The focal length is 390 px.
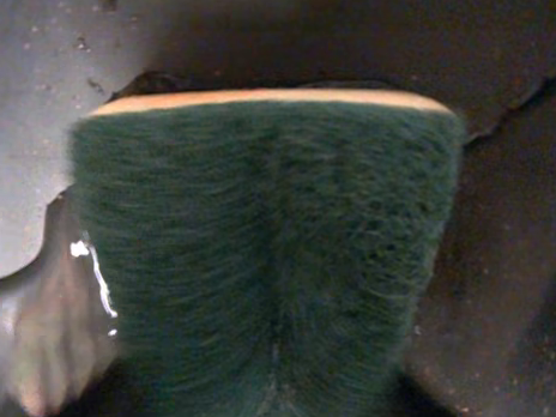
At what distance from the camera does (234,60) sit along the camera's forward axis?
7.8 centimetres

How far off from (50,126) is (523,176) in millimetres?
104

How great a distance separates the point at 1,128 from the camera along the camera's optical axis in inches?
3.24

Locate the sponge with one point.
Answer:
(264, 230)

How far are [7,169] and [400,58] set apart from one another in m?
0.09

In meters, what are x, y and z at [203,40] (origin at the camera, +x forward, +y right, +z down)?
(0.077, -0.015, -0.034)

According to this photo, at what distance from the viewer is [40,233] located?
3.59 inches

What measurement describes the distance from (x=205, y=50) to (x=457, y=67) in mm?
51

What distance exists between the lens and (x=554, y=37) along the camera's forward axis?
0.255 feet

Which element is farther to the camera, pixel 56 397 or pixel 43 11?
pixel 56 397

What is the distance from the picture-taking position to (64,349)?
0.10 metres

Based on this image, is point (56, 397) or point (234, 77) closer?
point (234, 77)

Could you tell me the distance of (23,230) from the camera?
0.299 ft

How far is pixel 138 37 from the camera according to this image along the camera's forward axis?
77 mm

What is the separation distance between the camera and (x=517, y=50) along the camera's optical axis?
0.08 metres

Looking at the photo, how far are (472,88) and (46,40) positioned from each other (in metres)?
0.09

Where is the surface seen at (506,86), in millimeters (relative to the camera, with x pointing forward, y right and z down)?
(81, 46, -25)
